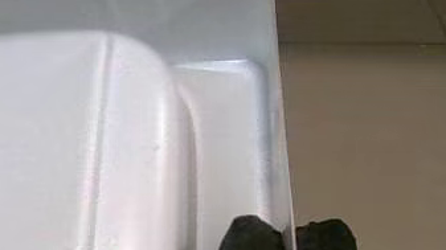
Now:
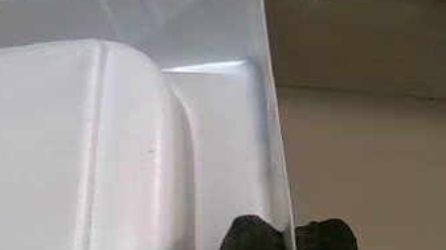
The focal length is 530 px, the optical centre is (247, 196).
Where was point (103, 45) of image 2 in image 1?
moved
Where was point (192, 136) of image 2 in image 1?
moved
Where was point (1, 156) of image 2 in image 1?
out of view
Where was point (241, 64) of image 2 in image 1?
moved
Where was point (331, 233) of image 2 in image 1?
on the gripper
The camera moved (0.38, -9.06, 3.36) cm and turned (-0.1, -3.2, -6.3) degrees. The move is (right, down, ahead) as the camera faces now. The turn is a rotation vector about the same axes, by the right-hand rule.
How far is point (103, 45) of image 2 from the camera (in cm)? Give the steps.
Same point in image 1: it moved, so can't triangulate
Depth ≈ 11.0 cm
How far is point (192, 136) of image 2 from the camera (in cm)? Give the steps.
Same point in image 1: it moved, so can't triangulate
Depth ≈ 13.0 cm
